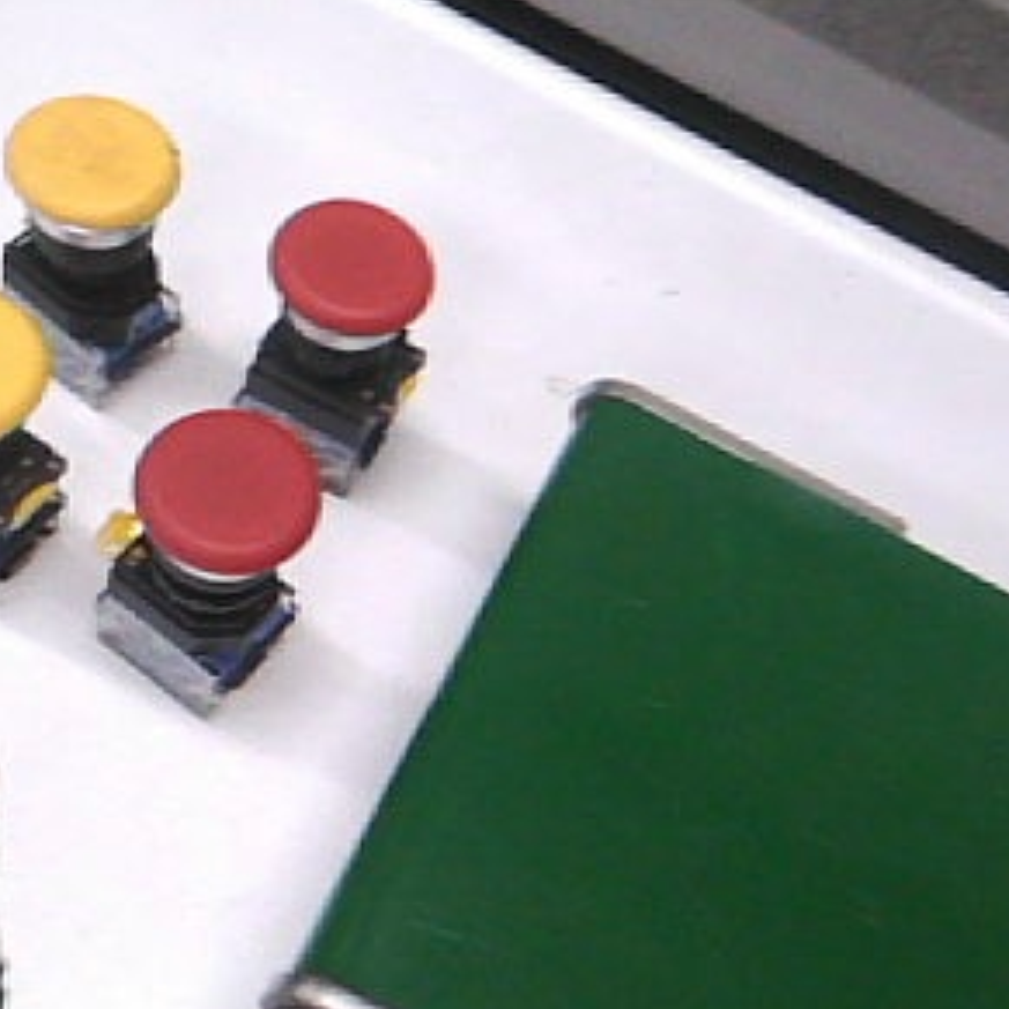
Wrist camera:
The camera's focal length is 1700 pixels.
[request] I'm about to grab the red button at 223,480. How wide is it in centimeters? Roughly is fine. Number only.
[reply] 4
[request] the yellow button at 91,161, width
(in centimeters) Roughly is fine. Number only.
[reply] 4
